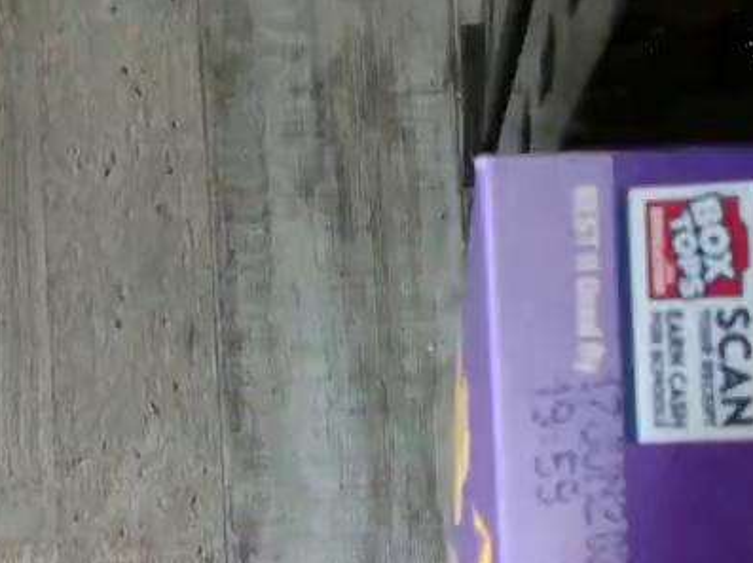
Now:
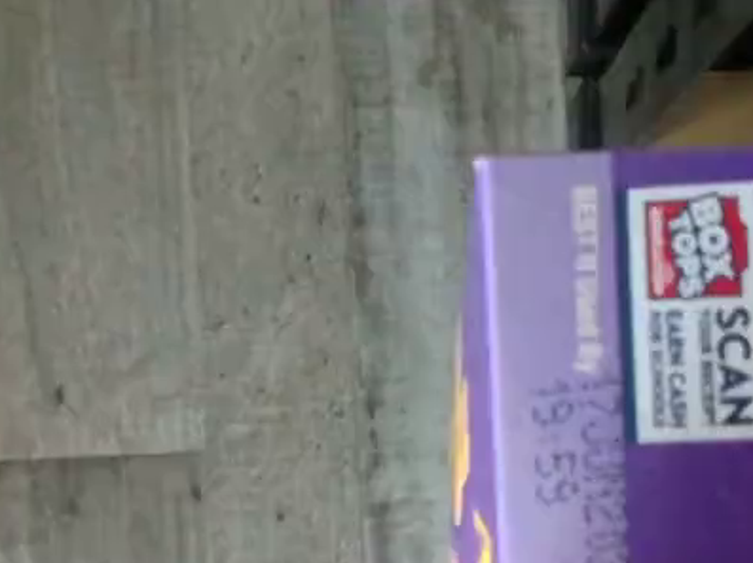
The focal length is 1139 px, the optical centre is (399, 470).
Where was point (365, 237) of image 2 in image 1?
[239, 364]
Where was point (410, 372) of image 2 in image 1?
[289, 513]
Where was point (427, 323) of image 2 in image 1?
[308, 458]
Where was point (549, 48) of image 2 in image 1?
[443, 156]
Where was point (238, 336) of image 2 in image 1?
[95, 474]
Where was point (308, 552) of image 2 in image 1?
out of view
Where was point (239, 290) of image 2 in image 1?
[98, 423]
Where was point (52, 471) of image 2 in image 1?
out of view
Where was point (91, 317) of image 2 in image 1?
out of view
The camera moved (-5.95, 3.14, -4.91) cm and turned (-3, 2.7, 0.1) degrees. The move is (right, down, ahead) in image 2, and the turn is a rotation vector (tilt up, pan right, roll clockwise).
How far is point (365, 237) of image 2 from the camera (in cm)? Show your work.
Match in image 1: (239, 364)
Lens distortion: small
With the camera's turn undone = (239, 364) rotated by (3, -2.7, -0.1) degrees = (182, 303)
Shift in x = 182 - 365 = -183 px
Pixels from centre = 182 - 399 = -217 px
Depth = (focal length * move right - pixels from centre * move ahead) / shift = (1139 * (-5.95) - (-217) * (-4.91)) / (-183) = (-6777.05 - 1065.47) / (-183) = -7842.52 / (-183) = 42.9 cm
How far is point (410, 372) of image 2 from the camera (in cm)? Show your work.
Match in image 1: (289, 513)
Lens distortion: small
With the camera's turn undone = (289, 513) rotated by (3, -2.7, -0.1) degrees = (235, 454)
Shift in x = 235 - 410 = -175 px
Pixels from centre = 235 - 399 = -164 px
Depth = (focal length * move right - pixels from centre * move ahead) / shift = (1139 * (-5.95) - (-164) * (-4.91)) / (-175) = (-6777.05 - 805.24) / (-175) = -7582.29 / (-175) = 43.3 cm
